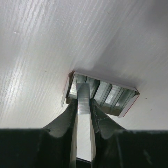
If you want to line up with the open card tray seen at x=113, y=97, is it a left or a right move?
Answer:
right
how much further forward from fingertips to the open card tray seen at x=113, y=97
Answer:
1.2 centimeters
